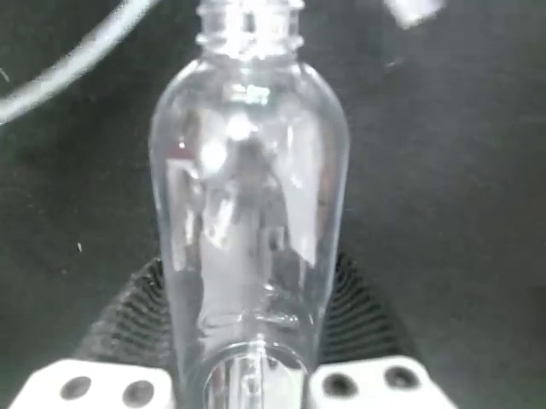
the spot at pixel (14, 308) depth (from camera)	0.15 m
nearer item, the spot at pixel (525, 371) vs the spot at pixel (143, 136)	The spot at pixel (143, 136)
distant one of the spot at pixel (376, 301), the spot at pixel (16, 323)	The spot at pixel (16, 323)
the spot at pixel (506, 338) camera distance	0.15 m
